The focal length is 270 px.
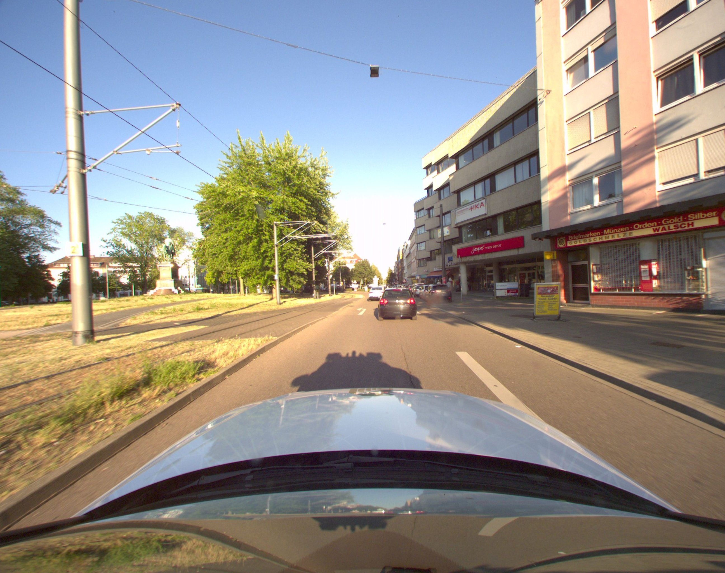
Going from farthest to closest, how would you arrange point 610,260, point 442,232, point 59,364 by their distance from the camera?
point 442,232
point 610,260
point 59,364

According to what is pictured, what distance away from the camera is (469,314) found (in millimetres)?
13545

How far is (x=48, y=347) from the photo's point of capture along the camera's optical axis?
27.1 feet

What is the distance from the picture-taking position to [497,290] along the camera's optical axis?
2126 centimetres

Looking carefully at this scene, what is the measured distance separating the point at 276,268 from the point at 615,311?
84.9 feet

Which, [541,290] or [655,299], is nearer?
[541,290]

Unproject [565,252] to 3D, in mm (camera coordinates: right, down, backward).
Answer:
(10460, -1675, -14301)

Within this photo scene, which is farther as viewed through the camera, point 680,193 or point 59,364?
point 680,193

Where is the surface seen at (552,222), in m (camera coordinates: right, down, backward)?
(9.81, -3.27, -14.40)

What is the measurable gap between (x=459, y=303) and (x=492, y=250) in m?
8.06

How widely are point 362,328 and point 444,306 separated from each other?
1055cm

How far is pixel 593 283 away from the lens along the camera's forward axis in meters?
12.5

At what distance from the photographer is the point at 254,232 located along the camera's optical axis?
27.5m

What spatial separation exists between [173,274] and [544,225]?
56.5 metres

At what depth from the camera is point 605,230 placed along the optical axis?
12.0 metres

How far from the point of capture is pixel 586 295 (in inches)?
536

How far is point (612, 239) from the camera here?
11774 millimetres

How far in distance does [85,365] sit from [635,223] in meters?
18.2

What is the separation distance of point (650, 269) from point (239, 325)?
17.0 metres

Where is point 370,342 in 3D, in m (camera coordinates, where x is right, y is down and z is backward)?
(0.07, 1.58, -7.56)

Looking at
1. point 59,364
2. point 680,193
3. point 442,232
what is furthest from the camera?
point 442,232

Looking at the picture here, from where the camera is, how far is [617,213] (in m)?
11.8
